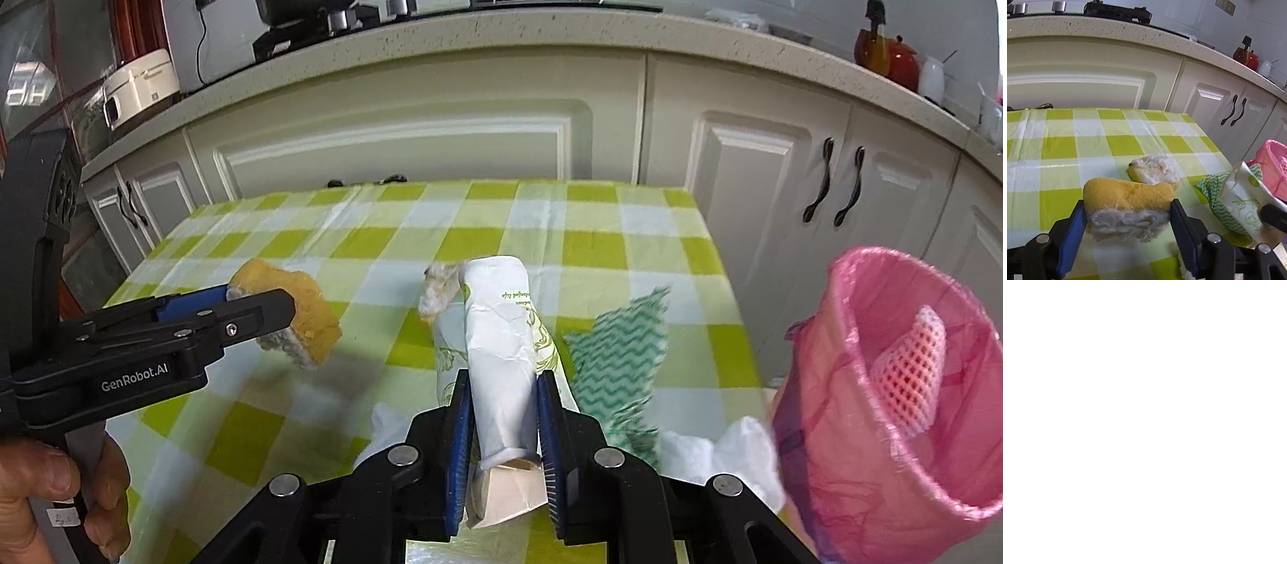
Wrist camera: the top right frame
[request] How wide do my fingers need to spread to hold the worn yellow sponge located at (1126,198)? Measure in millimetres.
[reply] 55
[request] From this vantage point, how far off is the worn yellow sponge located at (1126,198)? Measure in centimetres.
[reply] 11
